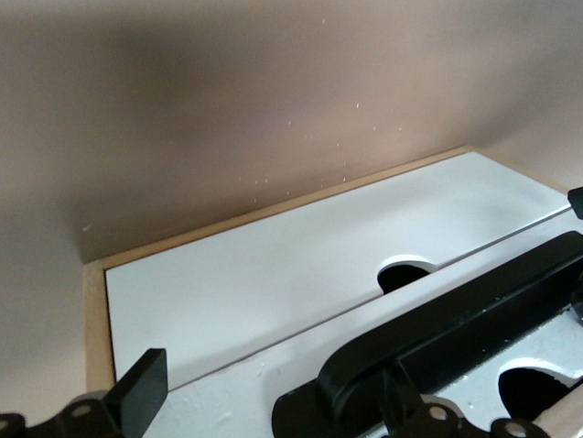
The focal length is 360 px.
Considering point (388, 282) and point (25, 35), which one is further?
point (388, 282)

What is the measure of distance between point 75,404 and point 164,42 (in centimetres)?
16.9

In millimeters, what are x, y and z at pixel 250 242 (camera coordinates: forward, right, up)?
(259, -30, -17)

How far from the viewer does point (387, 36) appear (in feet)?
0.806

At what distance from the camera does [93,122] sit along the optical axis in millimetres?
191

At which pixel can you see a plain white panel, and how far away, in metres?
[275,275], 0.233 metres

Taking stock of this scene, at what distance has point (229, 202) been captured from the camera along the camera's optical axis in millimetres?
261

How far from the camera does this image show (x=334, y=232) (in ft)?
0.869

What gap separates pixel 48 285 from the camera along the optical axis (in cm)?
22.7

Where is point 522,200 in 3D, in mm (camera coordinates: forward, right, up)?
(282, 186, 15)

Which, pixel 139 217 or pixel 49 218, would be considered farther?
pixel 139 217

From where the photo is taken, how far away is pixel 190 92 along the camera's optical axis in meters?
0.206

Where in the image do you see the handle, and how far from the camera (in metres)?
(438,347), 0.154 metres

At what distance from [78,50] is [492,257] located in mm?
261

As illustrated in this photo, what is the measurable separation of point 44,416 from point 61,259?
15.7 centimetres

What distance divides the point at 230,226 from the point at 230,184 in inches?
1.39

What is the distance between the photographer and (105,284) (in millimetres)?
235

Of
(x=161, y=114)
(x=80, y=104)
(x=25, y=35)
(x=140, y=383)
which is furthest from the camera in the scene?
(x=161, y=114)

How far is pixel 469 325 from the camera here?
0.160 meters
